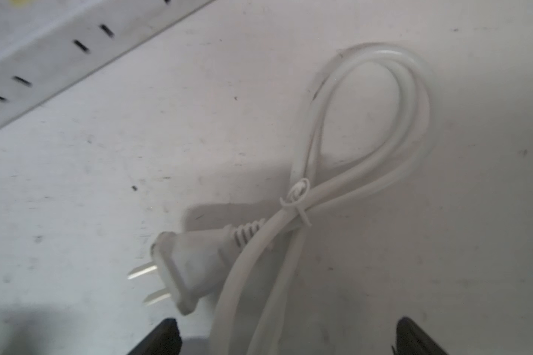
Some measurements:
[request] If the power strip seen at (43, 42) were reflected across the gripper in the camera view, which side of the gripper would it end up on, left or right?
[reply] right
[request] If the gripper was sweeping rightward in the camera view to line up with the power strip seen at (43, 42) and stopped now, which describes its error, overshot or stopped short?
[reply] overshot
